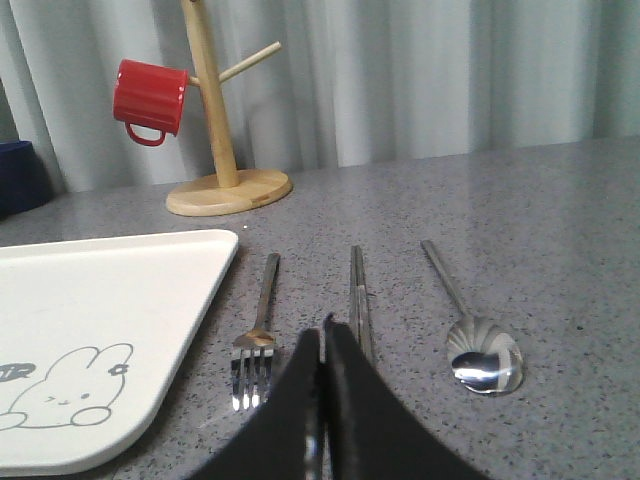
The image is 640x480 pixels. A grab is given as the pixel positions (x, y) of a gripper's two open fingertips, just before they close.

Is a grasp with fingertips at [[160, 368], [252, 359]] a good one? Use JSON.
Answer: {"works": false, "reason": "finger_hits_object"}

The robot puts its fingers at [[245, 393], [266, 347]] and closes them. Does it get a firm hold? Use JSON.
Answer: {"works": false, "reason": "too_narrow"}

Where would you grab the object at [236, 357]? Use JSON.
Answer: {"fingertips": [[216, 373], [297, 364]]}

